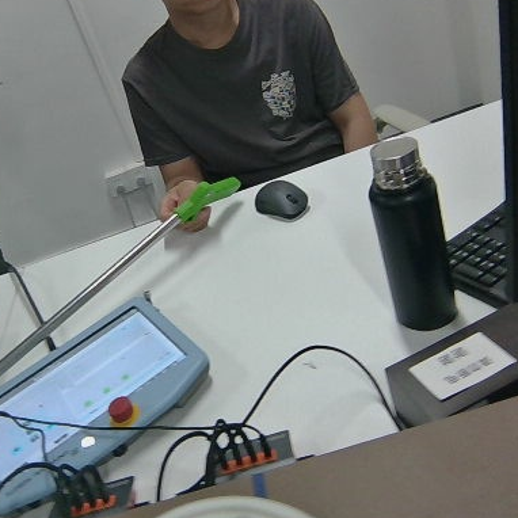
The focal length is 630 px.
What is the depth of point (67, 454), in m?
0.733
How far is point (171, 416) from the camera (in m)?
0.757
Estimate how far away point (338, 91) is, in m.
1.319
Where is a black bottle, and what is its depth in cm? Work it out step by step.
Pixel: (406, 205)
Edge pixels: (380, 241), (442, 227)
Apparent size = √((442 − 380)² + (241 − 227)²) = 64 px
True size ≈ 6.4 cm
Distance = focal length × true size / apparent size = 630 × 6.4 / 64 = 63.0 cm
